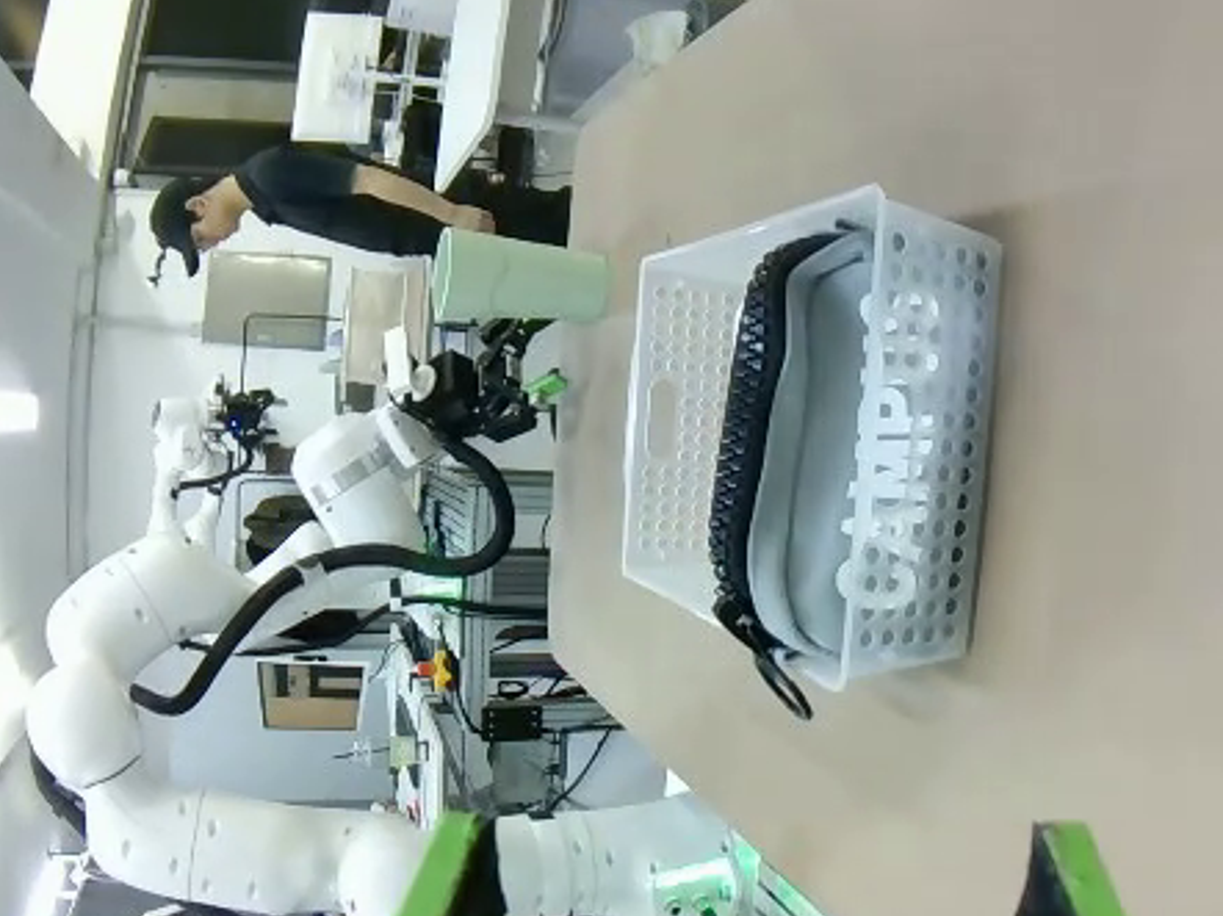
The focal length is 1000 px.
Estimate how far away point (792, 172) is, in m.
0.609
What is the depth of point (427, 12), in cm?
479.9
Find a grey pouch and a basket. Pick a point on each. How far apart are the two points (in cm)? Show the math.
Grey pouch: pixel (784, 474), depth: about 44.8 cm
Basket: pixel (911, 507), depth: about 42.3 cm
Difference in the image plane: about 5.5 cm
Depth difference = 44.8 - 42.3 = 2.5 cm
Distance = sqrt(difference in the image plane^2 + depth difference^2) = sqrt(5.5^2 + 2.5^2) = 6.0 cm
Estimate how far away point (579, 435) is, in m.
1.025
